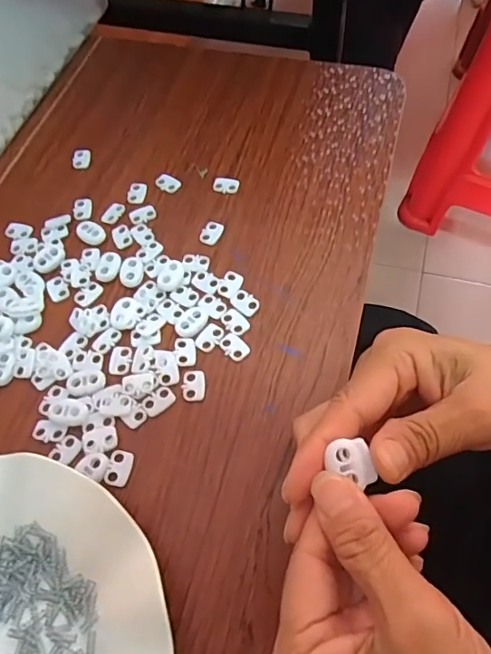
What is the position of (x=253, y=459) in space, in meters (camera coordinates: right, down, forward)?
(0.004, 0.073, 0.277)

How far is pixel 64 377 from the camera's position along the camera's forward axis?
0.30m

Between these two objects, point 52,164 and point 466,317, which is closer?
point 52,164

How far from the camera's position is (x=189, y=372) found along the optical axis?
0.30 metres

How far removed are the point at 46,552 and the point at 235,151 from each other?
0.30 metres

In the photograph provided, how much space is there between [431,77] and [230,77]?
1111 millimetres

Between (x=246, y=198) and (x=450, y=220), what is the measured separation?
75.9 cm

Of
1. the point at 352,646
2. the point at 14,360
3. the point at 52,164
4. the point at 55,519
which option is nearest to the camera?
the point at 352,646

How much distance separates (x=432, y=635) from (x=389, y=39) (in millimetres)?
970

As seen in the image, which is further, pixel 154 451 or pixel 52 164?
pixel 52 164

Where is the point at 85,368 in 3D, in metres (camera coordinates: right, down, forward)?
(-0.097, 0.025, 0.305)

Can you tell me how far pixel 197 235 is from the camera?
35.2 cm

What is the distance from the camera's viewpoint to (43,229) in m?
0.36

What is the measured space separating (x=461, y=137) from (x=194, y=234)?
2.240 ft

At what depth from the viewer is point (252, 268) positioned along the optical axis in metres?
0.34

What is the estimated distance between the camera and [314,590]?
18.7 centimetres

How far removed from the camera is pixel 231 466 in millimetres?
277

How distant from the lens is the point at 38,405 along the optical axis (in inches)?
11.72

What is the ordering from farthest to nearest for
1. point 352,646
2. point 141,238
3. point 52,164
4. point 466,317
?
point 466,317
point 52,164
point 141,238
point 352,646

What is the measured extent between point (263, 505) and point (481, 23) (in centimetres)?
133.4

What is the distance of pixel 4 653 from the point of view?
0.23 meters

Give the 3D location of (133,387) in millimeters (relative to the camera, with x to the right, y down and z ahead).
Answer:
(-66, 35, 297)

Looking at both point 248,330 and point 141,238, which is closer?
point 248,330
